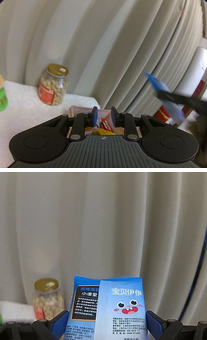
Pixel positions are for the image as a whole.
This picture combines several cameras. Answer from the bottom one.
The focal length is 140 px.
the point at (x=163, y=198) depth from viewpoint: 370 mm
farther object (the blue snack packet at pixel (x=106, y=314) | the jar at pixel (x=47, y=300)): the jar
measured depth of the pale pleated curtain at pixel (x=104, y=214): 459 mm
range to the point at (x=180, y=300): 451 mm
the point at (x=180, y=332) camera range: 73 mm
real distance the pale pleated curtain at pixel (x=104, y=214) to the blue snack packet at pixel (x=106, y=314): 385 mm
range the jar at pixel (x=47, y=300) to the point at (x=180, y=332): 457 mm
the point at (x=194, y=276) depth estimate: 418 mm
